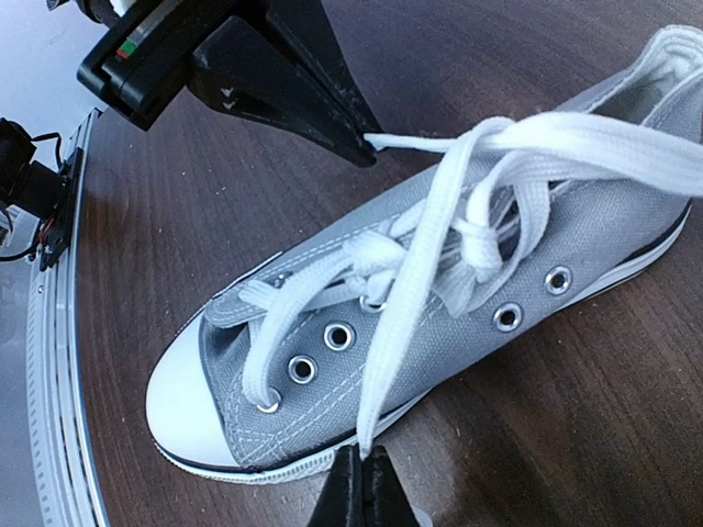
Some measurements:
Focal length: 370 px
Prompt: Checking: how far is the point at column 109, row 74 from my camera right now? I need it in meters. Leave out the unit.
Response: 0.087

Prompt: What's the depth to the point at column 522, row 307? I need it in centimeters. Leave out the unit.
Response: 9.6

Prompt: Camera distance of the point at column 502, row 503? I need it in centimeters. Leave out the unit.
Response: 10.8

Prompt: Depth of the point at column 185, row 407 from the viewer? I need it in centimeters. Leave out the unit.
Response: 12.5

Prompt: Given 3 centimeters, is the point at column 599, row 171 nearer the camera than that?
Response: nope

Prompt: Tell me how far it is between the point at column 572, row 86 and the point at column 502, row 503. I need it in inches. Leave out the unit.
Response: 7.6

